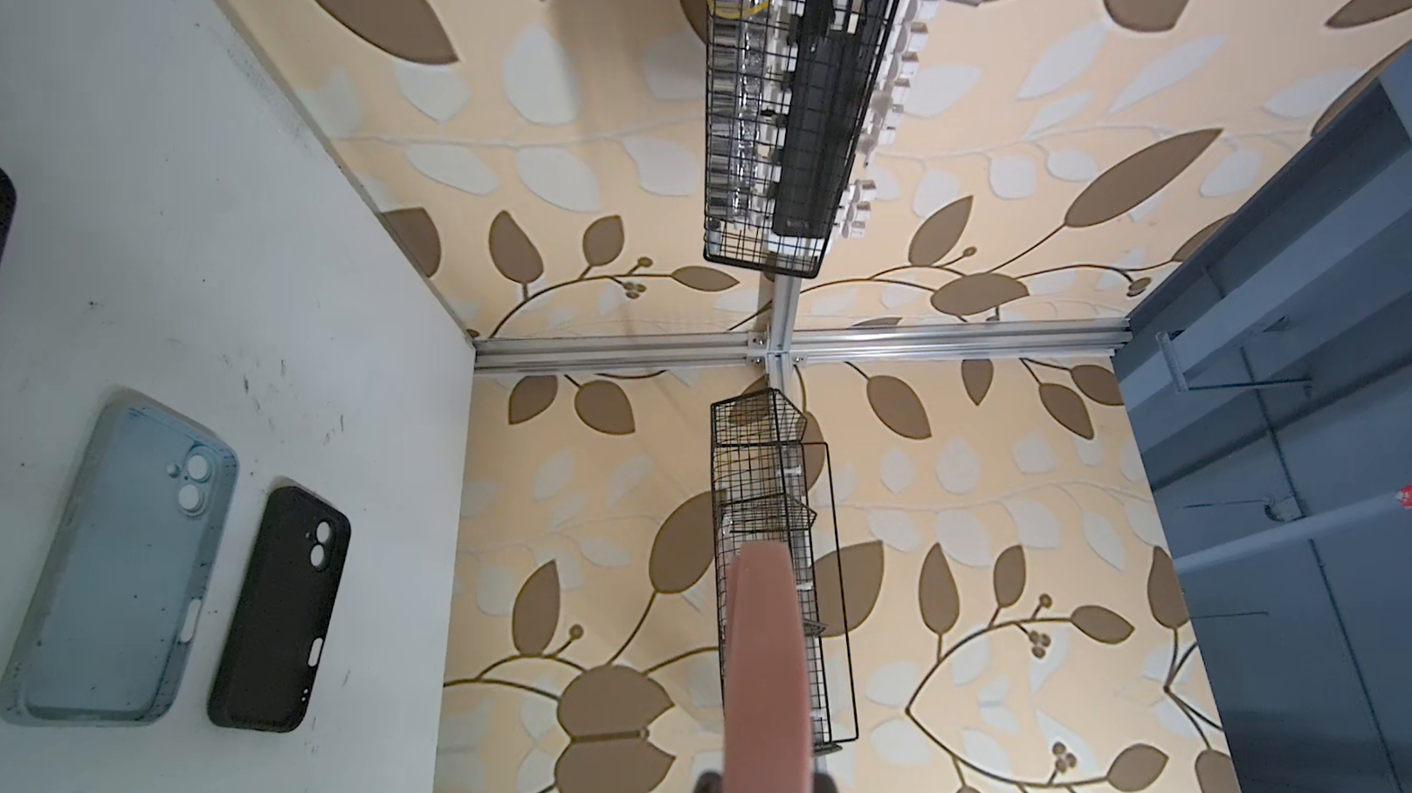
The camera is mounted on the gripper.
Checking: how far is the black empty case located at (278, 610) from my camera right now, in mm? A rough figure will do. Tell me briefly.

About 403 mm.

How far are the pale blue-grey empty case located at (120, 568) and the black empty case located at (278, 610) from each other, in mm? A rough figure will do. Tell me briefly.

Looks like 112 mm.

Find the true width of the black empty case located at (278, 610). Report lengths in mm. A rough figure will do. Tell me briefly.

About 69 mm.

Give me the depth of the pale blue-grey empty case located at (120, 568). Report lengths in mm. A rough figure will do. Tell me briefly.

300 mm from the camera.

